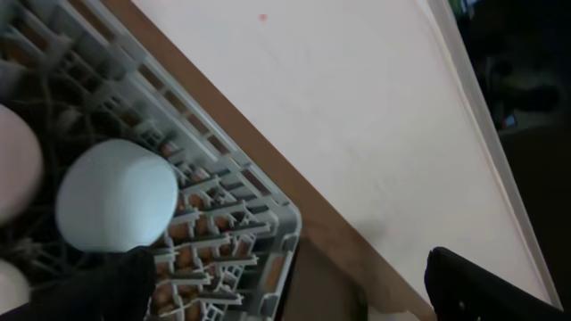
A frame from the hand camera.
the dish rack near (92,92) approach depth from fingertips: 288 mm
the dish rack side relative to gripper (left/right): left
